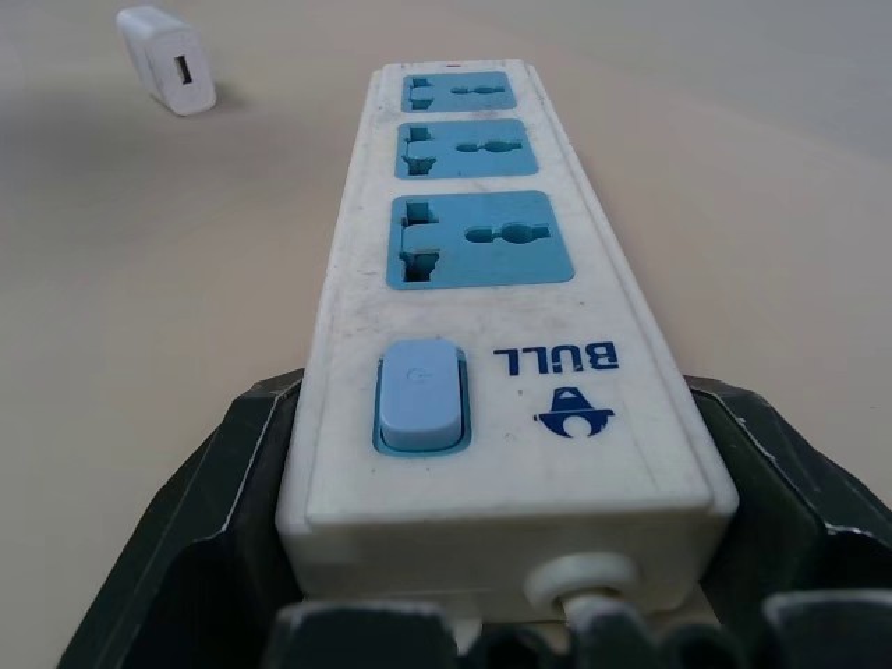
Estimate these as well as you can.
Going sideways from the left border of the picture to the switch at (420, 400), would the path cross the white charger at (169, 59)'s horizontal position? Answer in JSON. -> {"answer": "yes"}
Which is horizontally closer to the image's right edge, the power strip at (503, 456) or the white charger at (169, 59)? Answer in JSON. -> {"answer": "the power strip"}
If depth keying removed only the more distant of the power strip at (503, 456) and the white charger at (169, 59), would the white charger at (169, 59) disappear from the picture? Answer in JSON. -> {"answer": "yes"}
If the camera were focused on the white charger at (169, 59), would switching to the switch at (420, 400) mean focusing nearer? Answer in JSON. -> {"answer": "yes"}
